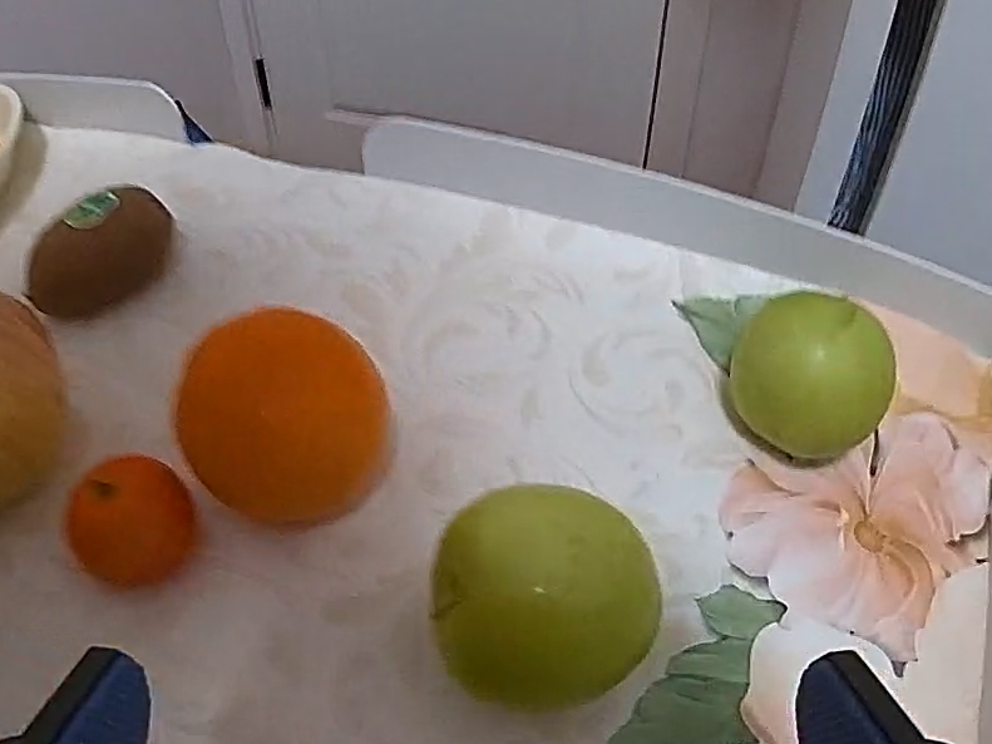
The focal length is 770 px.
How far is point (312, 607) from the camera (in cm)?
20.2
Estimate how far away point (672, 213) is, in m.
0.263
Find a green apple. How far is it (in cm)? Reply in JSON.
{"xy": [544, 584], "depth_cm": 15.7}
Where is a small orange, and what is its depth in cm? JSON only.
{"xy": [134, 527], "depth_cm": 18.9}
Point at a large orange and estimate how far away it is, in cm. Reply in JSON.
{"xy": [280, 408], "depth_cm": 18.8}
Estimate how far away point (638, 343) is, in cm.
25.7
